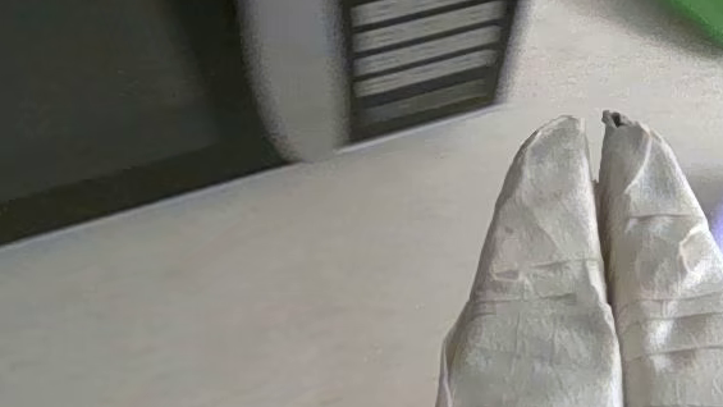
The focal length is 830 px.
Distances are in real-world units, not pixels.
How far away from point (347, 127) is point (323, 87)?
0.063m

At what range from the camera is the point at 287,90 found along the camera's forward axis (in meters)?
0.369

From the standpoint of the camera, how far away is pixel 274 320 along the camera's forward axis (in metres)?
0.458

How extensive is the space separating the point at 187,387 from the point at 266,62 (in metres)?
0.184

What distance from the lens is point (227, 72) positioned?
372mm

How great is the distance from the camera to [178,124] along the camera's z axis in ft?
1.320

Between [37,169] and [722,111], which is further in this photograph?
[722,111]

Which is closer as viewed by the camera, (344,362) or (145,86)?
(145,86)

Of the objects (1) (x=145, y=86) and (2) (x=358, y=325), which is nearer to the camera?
(1) (x=145, y=86)

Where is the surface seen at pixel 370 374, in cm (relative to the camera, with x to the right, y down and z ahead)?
(0.6, 9.0, 44.4)

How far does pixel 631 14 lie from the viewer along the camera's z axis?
52.8 centimetres

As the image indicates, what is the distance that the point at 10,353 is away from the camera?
451mm

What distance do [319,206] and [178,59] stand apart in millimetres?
152

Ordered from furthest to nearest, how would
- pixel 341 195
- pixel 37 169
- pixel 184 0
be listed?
pixel 341 195
pixel 37 169
pixel 184 0

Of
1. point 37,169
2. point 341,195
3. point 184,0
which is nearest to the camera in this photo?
point 184,0

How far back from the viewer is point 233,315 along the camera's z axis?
1.507ft

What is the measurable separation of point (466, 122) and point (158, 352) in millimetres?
215

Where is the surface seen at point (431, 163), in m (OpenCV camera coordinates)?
(0.043, -0.024, 0.493)

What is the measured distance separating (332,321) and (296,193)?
3.10 inches

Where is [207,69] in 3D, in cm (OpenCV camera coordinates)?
(-6.3, -5.7, 36.6)

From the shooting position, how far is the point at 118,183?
440 millimetres

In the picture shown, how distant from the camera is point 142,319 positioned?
459mm

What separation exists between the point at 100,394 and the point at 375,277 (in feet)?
0.489
